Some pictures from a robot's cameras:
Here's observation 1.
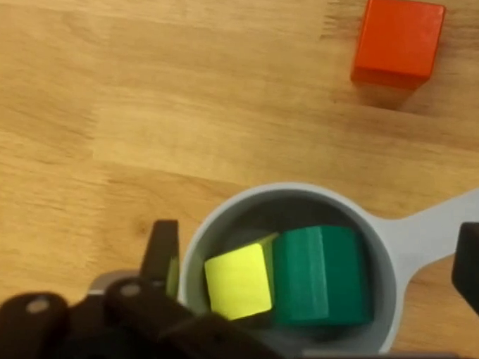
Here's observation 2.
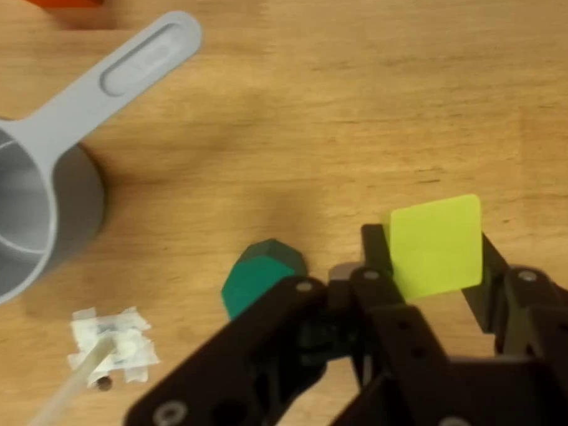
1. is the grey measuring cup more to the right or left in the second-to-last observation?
right
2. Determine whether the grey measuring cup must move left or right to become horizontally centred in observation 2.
right
